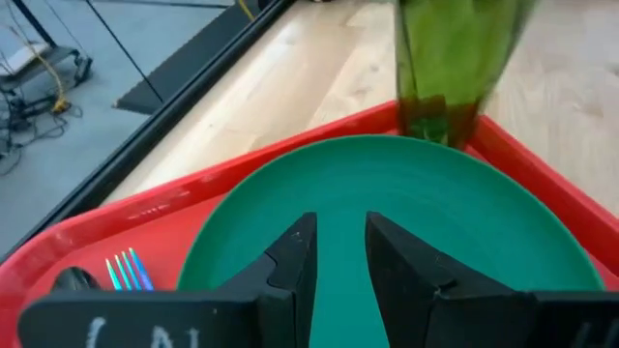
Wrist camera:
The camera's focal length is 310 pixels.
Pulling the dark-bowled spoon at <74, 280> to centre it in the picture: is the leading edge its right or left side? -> right
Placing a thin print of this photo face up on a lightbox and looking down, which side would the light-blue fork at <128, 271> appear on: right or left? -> left
